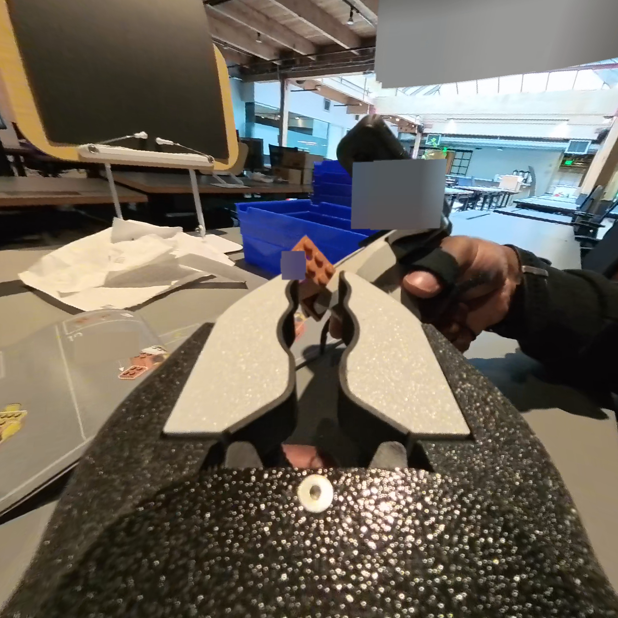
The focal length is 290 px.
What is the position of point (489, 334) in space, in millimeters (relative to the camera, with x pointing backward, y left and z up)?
(-371, -240, -33)

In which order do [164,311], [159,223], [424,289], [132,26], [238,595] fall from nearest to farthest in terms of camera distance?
[238,595] → [424,289] → [164,311] → [132,26] → [159,223]

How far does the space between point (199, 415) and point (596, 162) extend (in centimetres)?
681.0

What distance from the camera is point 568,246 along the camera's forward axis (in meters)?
1.198

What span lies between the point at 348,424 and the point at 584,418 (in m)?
0.306

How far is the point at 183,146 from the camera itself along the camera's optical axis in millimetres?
540

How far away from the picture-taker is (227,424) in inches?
2.57

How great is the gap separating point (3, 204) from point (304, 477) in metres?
1.740

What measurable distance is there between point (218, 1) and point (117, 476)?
6319 mm

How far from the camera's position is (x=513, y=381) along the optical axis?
0.289 metres

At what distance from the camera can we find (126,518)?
1.91 inches

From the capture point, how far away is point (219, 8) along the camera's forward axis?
4.592 m

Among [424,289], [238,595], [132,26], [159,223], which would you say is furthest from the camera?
[159,223]

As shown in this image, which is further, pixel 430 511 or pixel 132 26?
pixel 132 26

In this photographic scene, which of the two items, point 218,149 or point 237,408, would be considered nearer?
point 237,408

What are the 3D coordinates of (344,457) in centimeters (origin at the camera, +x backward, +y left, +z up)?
(-20.1, -2.5, -10.2)

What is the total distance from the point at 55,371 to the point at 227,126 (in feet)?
1.891

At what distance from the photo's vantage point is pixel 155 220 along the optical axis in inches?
74.14

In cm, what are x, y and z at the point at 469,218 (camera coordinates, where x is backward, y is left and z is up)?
(-180.7, -105.3, 59.4)

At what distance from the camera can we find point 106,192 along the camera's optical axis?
1.544m

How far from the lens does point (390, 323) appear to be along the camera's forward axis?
93 mm

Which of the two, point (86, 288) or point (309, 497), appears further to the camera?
point (86, 288)

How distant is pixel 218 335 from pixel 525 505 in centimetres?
8.2
